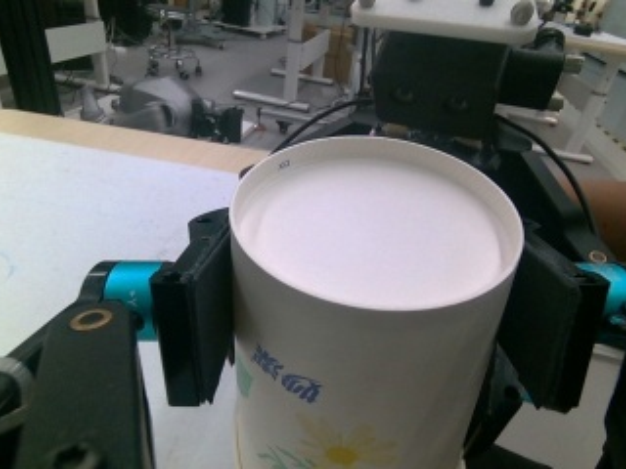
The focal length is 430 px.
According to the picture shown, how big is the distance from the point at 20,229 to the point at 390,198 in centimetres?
36.0

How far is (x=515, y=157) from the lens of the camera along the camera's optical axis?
0.15 metres

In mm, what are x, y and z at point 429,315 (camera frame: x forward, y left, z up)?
(71, -20, -14)

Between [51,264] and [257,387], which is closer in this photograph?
[257,387]

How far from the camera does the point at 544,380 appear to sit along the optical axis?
8.0cm

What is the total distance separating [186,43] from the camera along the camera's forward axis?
12.521 ft

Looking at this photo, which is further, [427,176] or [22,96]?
[22,96]

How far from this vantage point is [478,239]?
8.7cm

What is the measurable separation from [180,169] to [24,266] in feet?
0.65

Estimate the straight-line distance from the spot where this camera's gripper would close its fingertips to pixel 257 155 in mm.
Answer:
456

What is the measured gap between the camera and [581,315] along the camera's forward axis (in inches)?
2.90

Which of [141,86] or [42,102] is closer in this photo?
[42,102]

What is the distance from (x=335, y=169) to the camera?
108mm

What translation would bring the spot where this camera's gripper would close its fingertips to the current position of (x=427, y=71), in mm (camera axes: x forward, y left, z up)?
(22, -25, 60)

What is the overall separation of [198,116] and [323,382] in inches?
77.70

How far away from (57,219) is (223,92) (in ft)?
8.45

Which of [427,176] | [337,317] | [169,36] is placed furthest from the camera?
[169,36]

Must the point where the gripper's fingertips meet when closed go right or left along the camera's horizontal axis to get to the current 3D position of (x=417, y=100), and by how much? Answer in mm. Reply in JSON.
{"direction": "right", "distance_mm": 24}

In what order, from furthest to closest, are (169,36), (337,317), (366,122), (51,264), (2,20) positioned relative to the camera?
(169,36), (2,20), (51,264), (366,122), (337,317)

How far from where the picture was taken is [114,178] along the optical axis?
0.44m

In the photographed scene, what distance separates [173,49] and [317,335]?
3768 millimetres

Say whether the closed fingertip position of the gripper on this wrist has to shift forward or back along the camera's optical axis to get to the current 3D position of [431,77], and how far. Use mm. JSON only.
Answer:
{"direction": "forward", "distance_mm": 23}

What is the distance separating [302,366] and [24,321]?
265 millimetres

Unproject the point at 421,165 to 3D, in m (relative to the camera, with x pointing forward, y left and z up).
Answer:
(0.109, -0.028, 0.018)

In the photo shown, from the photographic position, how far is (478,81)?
13.1 centimetres

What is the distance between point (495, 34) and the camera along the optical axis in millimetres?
118

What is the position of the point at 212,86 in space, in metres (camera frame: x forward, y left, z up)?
(2.825, 0.667, 0.980)
